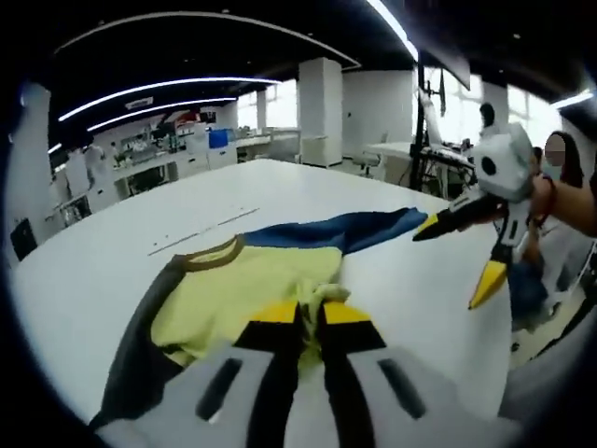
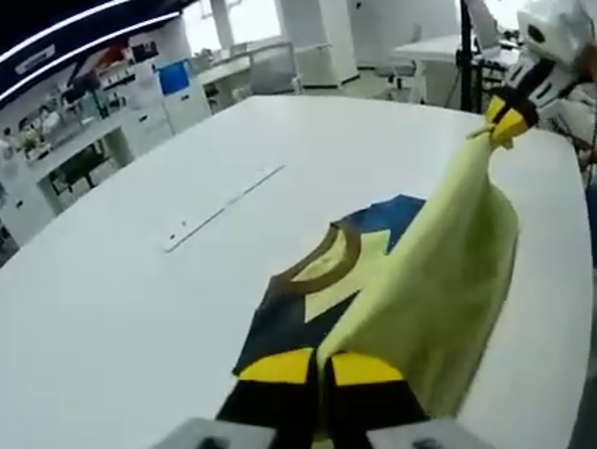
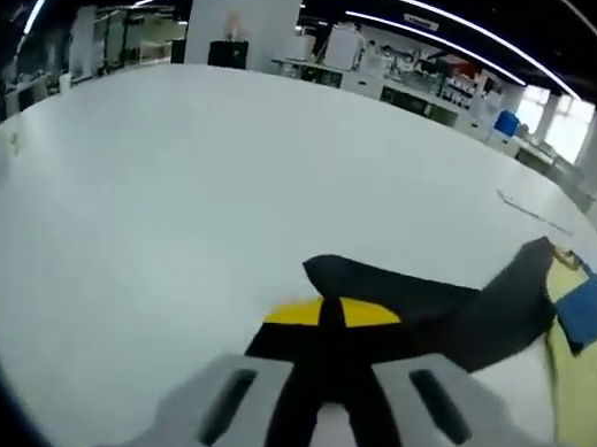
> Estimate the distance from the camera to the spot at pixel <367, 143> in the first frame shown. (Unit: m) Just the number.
4.74
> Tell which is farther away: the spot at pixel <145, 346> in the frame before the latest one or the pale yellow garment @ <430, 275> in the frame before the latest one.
spot at pixel <145, 346> in the frame before the latest one
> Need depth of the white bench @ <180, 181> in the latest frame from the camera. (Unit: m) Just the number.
0.25
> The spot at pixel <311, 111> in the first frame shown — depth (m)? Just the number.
4.06
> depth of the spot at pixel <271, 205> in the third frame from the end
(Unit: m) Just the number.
0.50
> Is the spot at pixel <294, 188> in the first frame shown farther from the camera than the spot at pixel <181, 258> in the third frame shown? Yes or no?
yes
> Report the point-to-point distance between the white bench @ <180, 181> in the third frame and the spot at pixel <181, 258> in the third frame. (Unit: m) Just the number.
0.11
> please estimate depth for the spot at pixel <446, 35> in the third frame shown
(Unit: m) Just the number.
3.93
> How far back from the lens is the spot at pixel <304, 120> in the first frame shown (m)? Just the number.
4.29
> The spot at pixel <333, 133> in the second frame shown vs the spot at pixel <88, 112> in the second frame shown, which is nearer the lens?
spot at pixel <333, 133> in the second frame shown
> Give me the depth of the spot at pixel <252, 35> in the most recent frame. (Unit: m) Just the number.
1.95
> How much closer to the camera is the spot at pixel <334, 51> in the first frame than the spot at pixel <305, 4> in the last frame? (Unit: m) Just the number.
1.33
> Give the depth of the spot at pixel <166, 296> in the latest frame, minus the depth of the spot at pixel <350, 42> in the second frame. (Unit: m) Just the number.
-4.01
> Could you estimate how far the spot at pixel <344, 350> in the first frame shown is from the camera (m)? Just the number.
0.06
